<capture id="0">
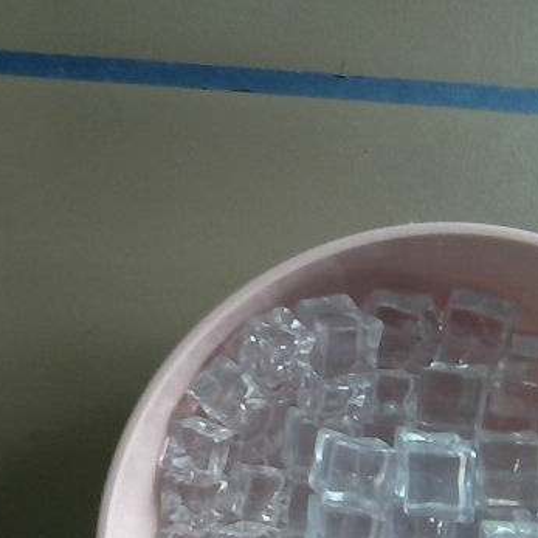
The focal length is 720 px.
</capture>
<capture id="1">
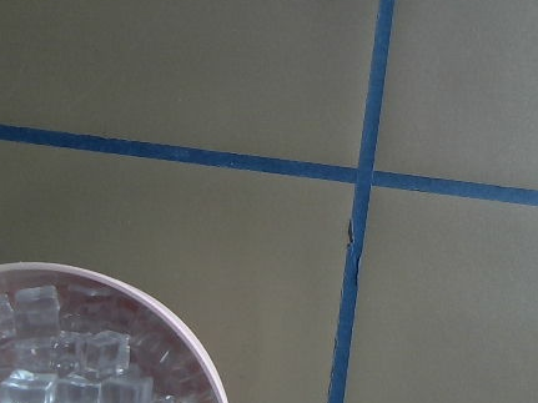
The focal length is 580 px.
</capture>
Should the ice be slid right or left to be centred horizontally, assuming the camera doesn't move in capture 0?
left

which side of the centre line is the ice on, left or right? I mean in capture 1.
left

